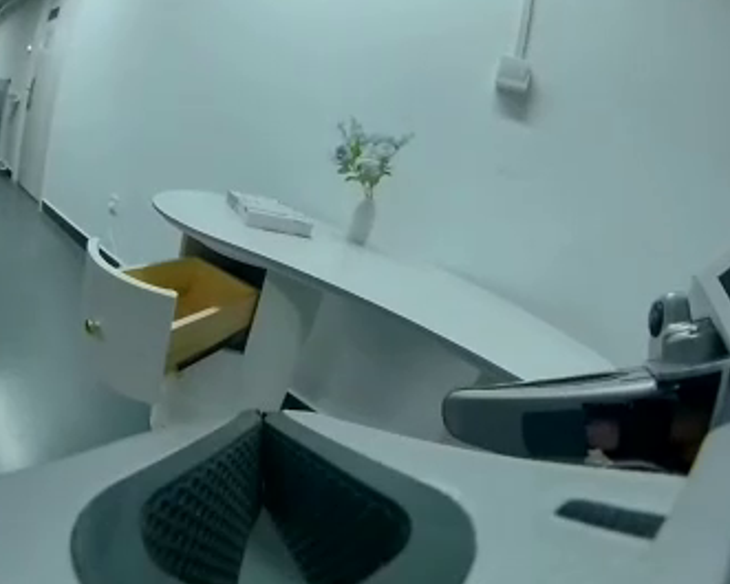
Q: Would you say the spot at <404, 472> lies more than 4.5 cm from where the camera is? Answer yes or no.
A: yes
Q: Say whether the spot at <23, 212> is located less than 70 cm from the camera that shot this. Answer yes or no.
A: no
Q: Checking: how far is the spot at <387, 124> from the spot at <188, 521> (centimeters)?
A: 107.3 cm
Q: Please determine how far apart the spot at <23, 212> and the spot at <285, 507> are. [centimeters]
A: 298.5 cm
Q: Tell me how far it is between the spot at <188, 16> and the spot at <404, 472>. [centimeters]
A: 185.1 cm
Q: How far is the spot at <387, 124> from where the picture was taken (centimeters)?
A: 96.9 cm
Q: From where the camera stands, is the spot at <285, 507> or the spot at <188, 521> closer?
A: the spot at <188, 521>
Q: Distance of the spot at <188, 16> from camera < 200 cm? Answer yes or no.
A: yes
